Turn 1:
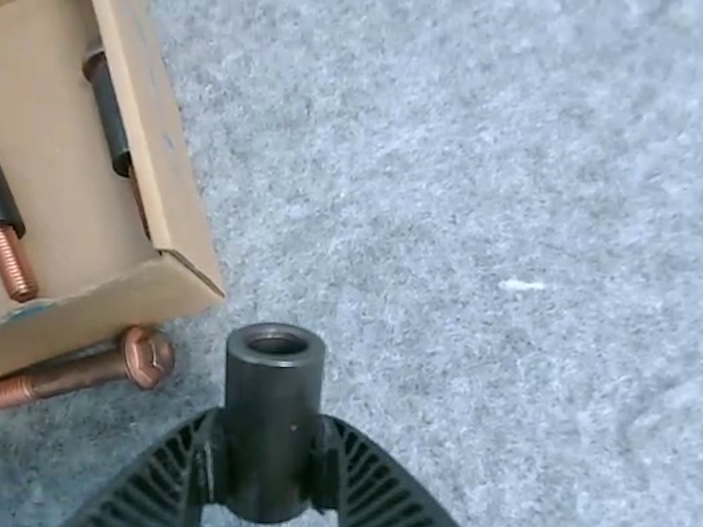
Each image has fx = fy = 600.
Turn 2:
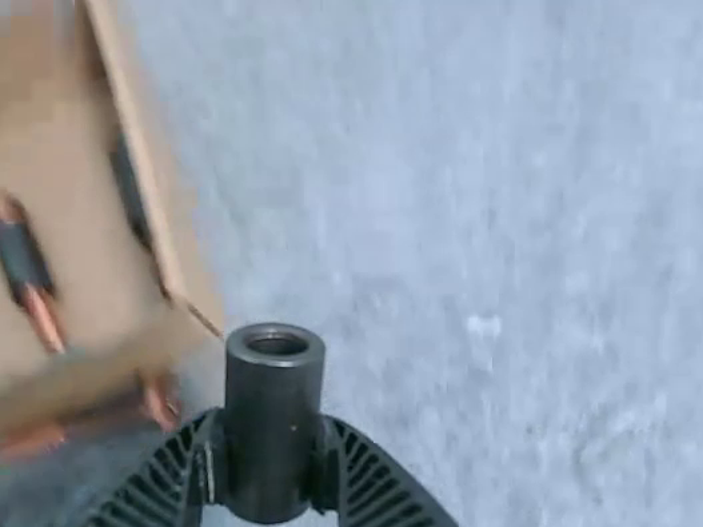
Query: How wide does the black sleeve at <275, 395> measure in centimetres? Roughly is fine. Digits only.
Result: 2
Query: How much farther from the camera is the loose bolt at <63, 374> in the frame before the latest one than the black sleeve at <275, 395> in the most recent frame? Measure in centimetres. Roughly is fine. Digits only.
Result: 8
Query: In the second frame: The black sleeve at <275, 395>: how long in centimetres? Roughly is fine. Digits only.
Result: 4
